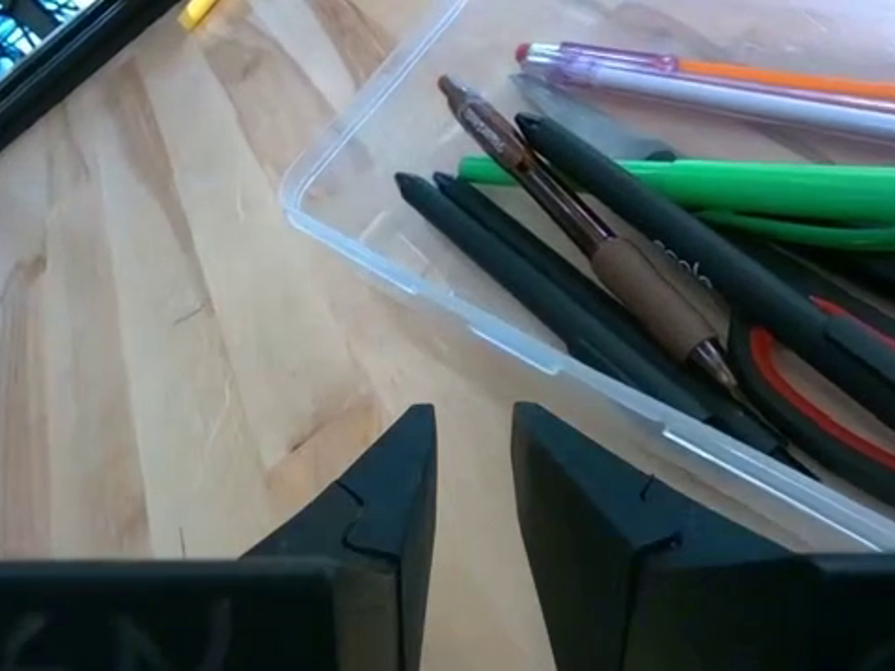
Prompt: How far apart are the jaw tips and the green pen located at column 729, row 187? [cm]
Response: 8.0

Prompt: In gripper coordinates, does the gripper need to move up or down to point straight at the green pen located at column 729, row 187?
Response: up

